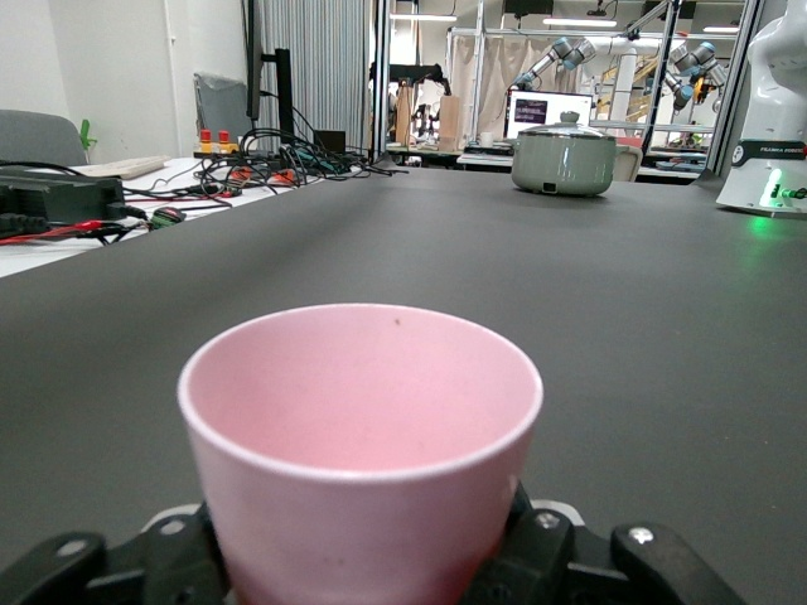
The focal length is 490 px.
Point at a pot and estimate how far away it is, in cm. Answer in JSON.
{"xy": [564, 158], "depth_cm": 111.9}
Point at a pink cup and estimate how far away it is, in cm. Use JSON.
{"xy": [362, 431], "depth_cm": 14.0}
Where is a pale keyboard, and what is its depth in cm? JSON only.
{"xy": [127, 169], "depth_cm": 110.5}
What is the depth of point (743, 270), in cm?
55.5
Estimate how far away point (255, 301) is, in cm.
37.7
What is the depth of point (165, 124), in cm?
247.0
